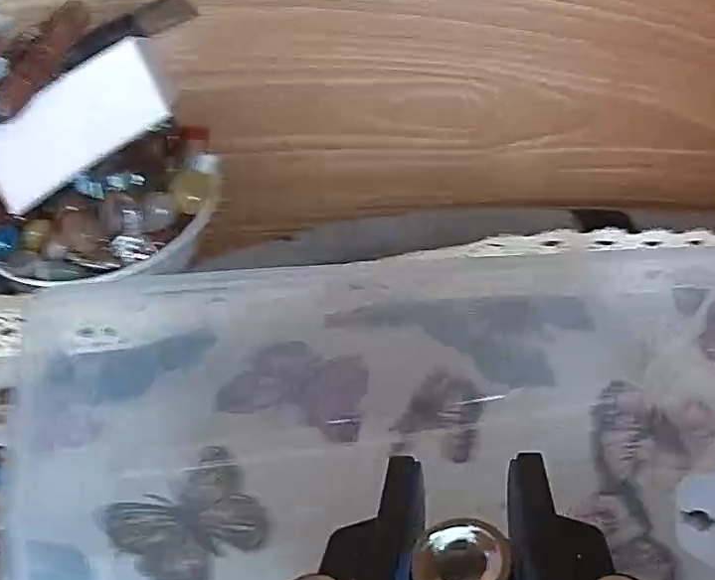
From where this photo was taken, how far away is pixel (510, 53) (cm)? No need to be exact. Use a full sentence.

From the lens, pixel (510, 53) is about 29 cm away.

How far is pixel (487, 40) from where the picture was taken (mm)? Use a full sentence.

Pixel (487, 40) appears at a camera distance of 285 mm.

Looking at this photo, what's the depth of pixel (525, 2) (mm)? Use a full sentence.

Relative to the camera, pixel (525, 2) sits at a depth of 273 mm.

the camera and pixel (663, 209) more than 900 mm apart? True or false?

False

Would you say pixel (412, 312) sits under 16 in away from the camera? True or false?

True

